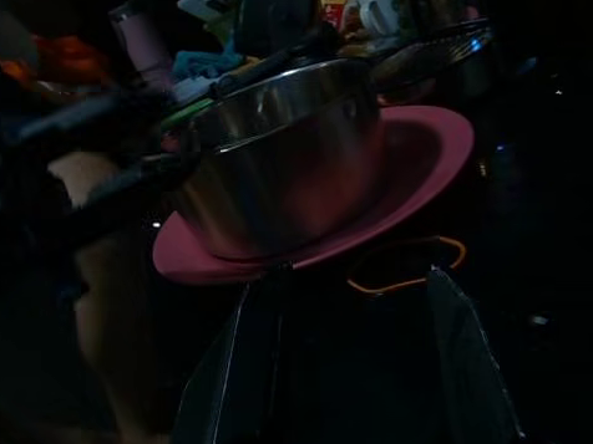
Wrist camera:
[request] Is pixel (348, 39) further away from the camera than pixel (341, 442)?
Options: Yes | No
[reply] Yes
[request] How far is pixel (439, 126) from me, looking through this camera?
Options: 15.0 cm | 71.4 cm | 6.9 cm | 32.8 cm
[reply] 32.8 cm
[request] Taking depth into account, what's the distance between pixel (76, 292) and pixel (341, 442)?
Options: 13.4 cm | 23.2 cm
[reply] 13.4 cm
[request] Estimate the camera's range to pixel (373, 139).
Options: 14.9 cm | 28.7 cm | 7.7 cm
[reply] 28.7 cm
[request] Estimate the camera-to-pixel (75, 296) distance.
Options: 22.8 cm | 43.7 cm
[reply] 22.8 cm
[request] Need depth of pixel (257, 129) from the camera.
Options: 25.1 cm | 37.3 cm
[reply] 37.3 cm
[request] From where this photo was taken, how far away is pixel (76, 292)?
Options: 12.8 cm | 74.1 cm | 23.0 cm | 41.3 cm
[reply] 23.0 cm
